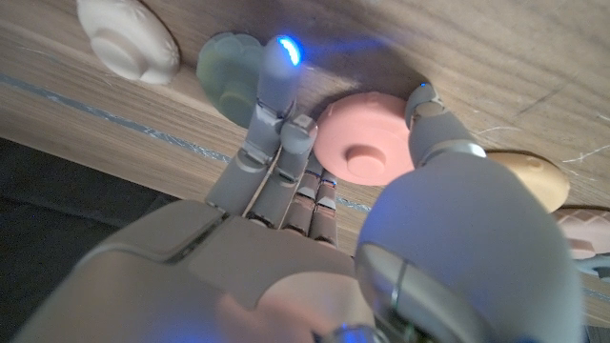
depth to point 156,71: 131 millimetres
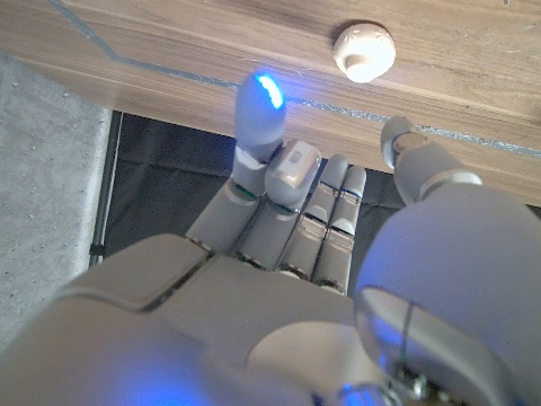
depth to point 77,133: 605 millimetres
